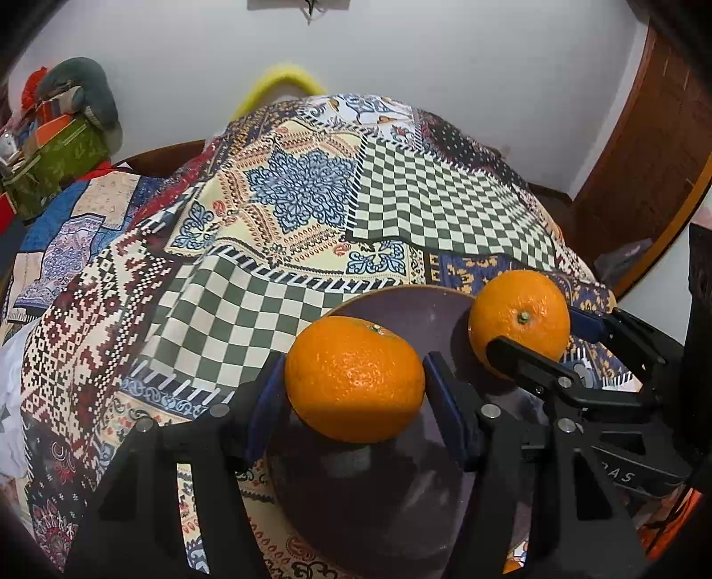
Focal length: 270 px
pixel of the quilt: x=445, y=214
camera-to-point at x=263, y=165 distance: 27.8 cm.
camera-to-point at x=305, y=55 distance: 82.7 cm.
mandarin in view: Yes.
